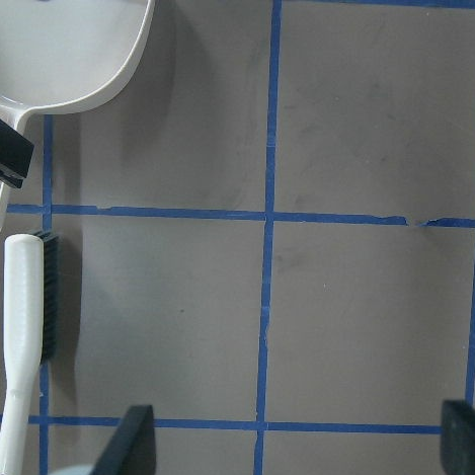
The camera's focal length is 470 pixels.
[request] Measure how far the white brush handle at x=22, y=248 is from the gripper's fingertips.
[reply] Approx. 394 mm.
